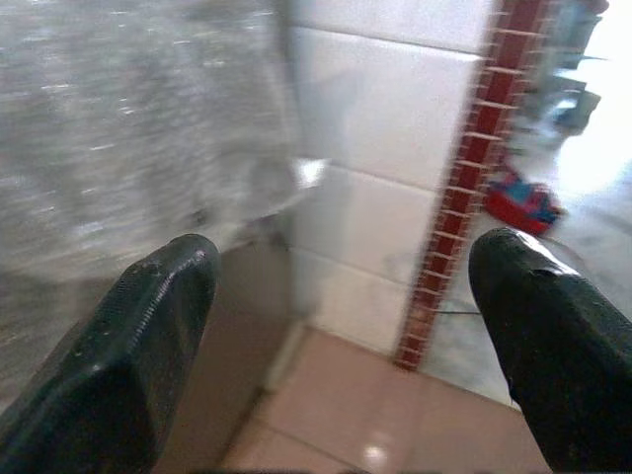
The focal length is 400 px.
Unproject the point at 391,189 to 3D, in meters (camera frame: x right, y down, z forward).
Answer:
(0.140, -0.090, 0.762)

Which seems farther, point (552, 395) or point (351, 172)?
point (351, 172)

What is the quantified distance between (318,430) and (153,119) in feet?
2.657

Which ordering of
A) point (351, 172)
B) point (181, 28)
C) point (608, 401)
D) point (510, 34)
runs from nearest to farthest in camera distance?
point (608, 401) → point (181, 28) → point (510, 34) → point (351, 172)

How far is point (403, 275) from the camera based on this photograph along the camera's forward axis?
86.4cm

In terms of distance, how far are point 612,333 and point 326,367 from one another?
966 millimetres

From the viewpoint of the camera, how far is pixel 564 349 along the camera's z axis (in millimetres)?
65

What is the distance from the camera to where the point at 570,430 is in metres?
0.064

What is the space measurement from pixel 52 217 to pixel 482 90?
0.588 meters

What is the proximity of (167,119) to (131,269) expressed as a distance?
7.27 inches

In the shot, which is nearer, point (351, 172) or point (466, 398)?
point (351, 172)

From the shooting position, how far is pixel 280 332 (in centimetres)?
92.1

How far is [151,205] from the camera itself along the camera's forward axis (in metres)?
0.236

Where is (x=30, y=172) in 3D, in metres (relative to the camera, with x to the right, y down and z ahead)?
(-0.133, -0.030, 0.188)

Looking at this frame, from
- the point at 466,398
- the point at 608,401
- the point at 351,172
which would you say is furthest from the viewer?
the point at 466,398

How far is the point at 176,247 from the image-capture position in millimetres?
87

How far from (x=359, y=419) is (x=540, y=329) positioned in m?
0.906

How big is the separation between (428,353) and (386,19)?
77.9 centimetres

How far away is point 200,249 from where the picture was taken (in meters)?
0.090

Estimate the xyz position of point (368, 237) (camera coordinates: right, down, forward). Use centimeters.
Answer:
(10.7, 0.2, 84.7)

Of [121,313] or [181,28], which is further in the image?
[181,28]

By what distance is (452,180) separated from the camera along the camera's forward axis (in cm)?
69.5

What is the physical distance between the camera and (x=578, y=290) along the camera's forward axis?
0.069m
